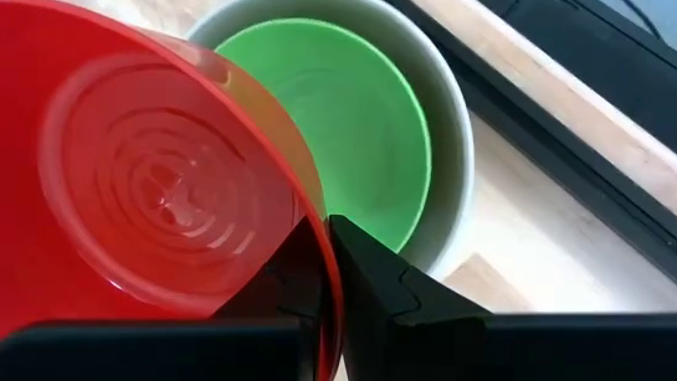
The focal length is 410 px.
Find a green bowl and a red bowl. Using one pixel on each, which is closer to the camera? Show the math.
Green bowl: at (338, 85), depth ≈ 20.6 cm
Red bowl: at (109, 175), depth ≈ 13.2 cm
Comparison: 13.2 < 20.6
Closer: red bowl
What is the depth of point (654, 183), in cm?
18.8
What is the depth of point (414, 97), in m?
0.155
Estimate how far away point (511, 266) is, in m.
0.212
